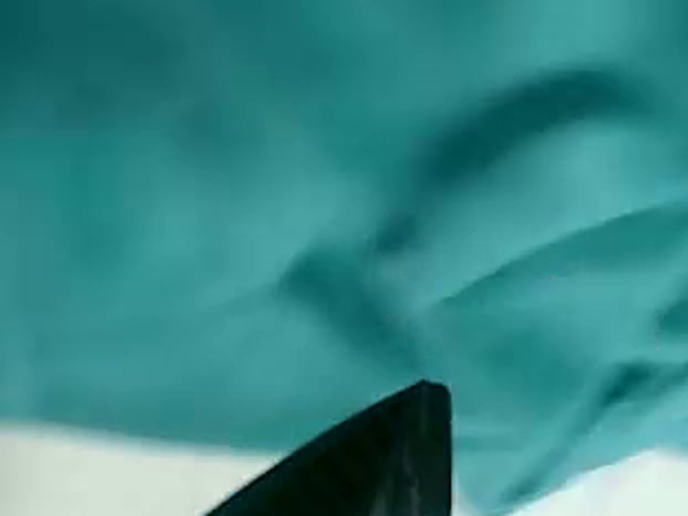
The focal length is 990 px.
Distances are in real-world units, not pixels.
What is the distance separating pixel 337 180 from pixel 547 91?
0.040 m

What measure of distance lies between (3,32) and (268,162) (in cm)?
4.7

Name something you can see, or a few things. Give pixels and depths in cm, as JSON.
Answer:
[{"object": "teal shirt", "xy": [436, 38], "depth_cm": 15.4}]

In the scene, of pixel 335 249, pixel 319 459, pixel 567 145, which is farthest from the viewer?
pixel 335 249

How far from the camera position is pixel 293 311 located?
7.41 inches

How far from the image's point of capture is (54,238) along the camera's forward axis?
19.1cm

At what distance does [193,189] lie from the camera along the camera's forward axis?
0.586 feet

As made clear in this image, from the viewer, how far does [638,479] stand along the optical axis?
7.59 inches

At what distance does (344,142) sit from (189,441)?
77mm

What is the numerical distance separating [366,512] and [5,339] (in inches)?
4.64

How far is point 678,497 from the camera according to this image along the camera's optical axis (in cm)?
19.3

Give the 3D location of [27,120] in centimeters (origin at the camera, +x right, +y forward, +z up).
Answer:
(-5.3, 18.1, 2.3)

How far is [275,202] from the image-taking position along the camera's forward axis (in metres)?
0.176

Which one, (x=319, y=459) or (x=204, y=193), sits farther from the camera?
(x=204, y=193)

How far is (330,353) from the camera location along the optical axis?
0.190m

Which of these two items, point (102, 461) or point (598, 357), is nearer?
point (598, 357)

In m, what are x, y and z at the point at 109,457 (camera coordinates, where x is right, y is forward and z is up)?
(-0.048, 0.216, -0.041)

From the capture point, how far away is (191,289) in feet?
0.621
